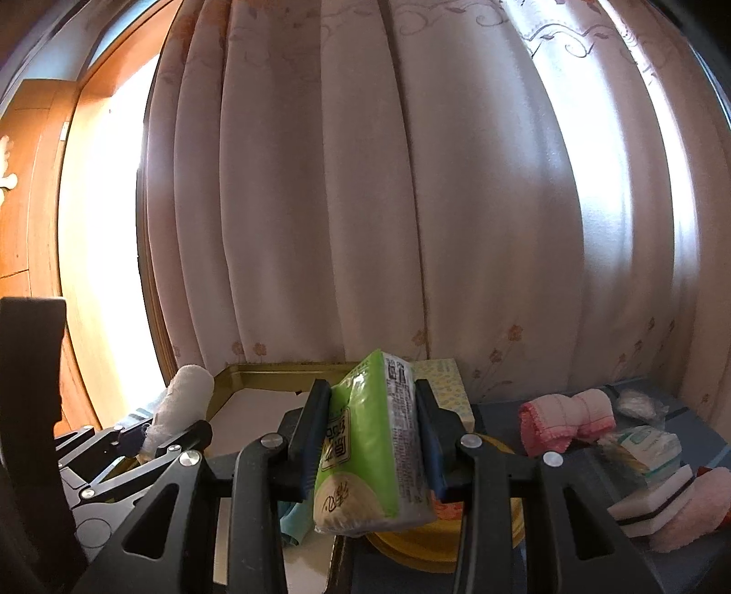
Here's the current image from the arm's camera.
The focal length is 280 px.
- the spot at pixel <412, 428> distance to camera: 9.1 centimetres.
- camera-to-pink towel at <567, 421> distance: 18.7 centimetres.
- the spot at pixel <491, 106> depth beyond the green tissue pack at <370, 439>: 12.7 centimetres.
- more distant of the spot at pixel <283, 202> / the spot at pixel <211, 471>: The spot at pixel <283, 202>.
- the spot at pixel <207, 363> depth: 35.4 centimetres.
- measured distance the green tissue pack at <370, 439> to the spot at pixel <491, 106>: 30.9 centimetres.
